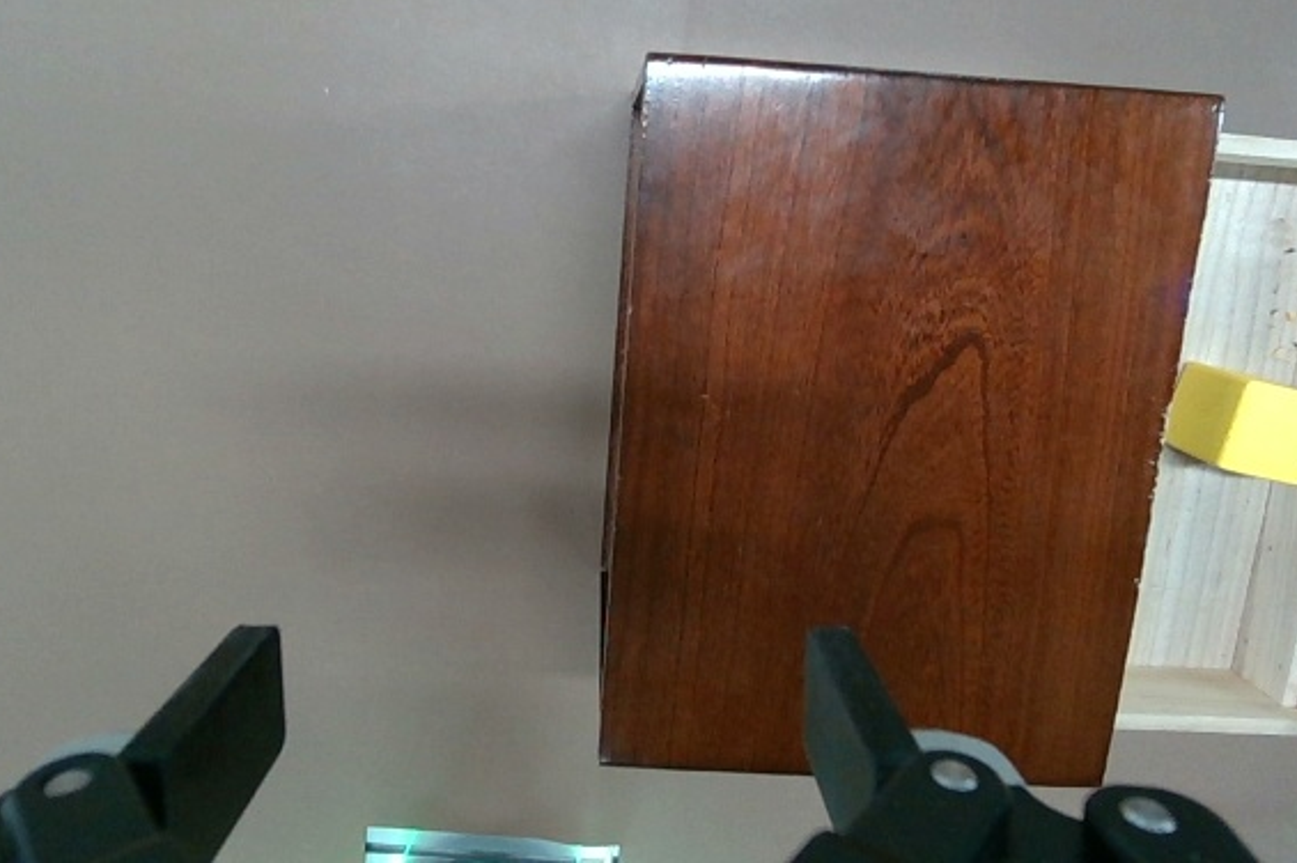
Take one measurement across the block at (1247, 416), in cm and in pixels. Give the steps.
Actual size ≈ 5.0 cm
Opposite edges: (1233, 472), (1258, 379)
Apparent size = √((1258 - 1233)² + (472 - 379)²) = 96 px
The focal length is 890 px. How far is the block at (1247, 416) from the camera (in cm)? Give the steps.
Distance = focal length × actual size / apparent size = 890 × 5.0 / 96 = 46.4 cm
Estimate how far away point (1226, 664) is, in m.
0.535
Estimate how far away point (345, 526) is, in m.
0.639
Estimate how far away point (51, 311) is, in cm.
61.2
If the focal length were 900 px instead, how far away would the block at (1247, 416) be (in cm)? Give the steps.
Distance = focal length × actual size / apparent size = 900 × 5.0 / 96 = 46.9 cm
